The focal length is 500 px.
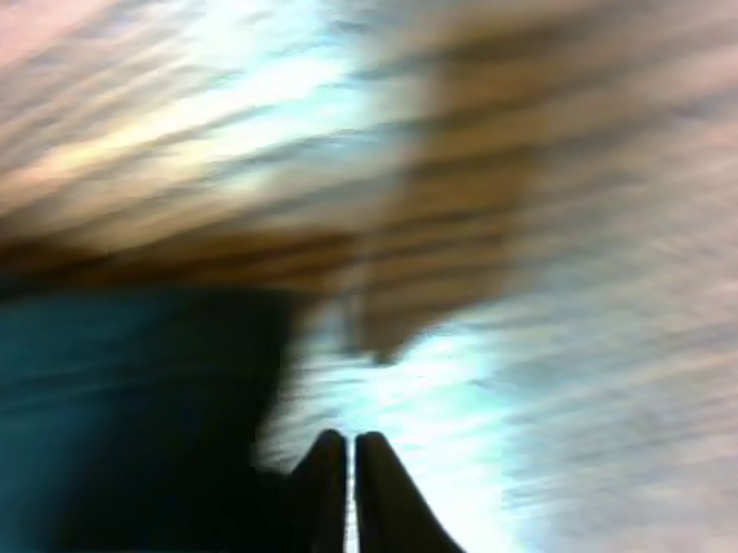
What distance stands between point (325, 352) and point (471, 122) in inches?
2.23

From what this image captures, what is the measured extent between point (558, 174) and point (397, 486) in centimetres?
5.9

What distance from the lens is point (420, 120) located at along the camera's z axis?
8.7 cm

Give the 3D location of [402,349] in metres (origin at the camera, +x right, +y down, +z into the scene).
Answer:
(0.007, 0.016, 0.108)

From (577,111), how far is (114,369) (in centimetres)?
10.8

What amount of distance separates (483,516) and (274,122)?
0.353 feet

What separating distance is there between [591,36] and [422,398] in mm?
77

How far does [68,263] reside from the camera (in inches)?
4.19

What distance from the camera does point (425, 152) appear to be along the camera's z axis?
89 millimetres

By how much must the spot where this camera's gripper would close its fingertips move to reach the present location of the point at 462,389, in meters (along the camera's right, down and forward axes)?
(0.024, -0.010, 0.016)

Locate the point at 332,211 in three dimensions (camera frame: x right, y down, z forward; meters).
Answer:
(-0.007, -0.013, 0.095)

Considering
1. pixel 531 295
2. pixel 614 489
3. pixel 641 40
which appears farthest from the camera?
pixel 614 489

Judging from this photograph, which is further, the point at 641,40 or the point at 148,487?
the point at 148,487

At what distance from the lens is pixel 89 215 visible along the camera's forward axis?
0.101 metres

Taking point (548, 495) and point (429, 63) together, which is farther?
point (548, 495)

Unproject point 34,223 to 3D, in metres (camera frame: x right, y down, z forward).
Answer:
(-0.072, -0.011, 0.103)

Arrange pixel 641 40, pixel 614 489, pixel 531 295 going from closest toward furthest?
pixel 641 40 → pixel 531 295 → pixel 614 489

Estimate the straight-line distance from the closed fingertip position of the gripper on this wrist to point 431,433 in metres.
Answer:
0.029

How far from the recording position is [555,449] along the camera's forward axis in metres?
0.116

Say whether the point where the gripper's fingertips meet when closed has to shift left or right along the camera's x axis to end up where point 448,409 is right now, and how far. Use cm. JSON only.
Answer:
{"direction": "right", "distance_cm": 2.2}

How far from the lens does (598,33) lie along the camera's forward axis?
0.256 feet

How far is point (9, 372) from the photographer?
0.111 m

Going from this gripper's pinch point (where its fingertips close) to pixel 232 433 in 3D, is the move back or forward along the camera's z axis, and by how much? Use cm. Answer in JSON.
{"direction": "forward", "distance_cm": 2.2}

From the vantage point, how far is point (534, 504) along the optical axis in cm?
12.4

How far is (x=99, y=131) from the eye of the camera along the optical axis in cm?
9.3

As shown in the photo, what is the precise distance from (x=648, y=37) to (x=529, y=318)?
52 millimetres

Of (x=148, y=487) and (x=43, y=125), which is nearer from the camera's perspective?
(x=43, y=125)
